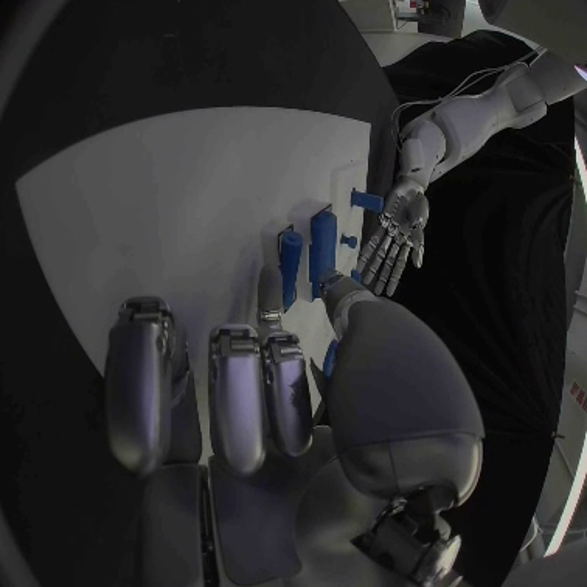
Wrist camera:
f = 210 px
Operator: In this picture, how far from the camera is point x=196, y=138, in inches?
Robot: The camera is 3.7 in from point x=196, y=138.
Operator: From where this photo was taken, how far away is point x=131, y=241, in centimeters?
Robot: It's about 7.9 cm away.
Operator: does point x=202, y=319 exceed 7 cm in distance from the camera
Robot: Yes.
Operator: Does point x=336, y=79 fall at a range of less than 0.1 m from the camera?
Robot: No.
